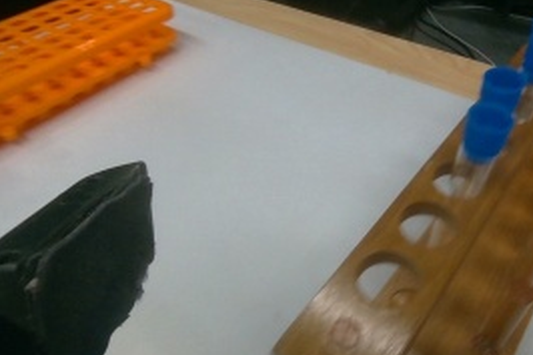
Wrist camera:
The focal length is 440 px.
the blue cap at pixel (487,117) width estimate ... 1.4 centimetres
